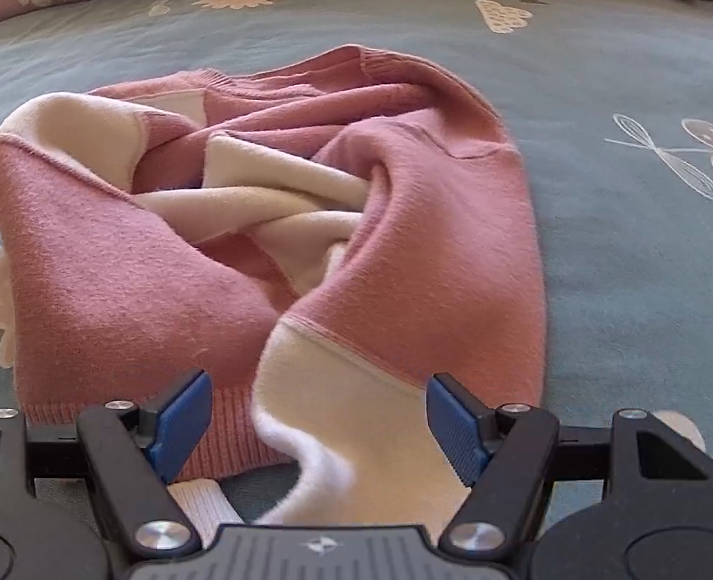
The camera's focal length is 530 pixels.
Estimate the camera's range to the blue floral bedspread at x=661, y=268. Report lengths in millimetres. Answer: 279 mm
With the spot at pixel x=617, y=453 as zero, what's the depth of the spot at pixel x=226, y=441? Report lengths in millimetres. Answer: 131 mm
What's the distance from my viewpoint to the spot at pixel x=1, y=325? Report lengths in millimetres. Answer: 272 mm
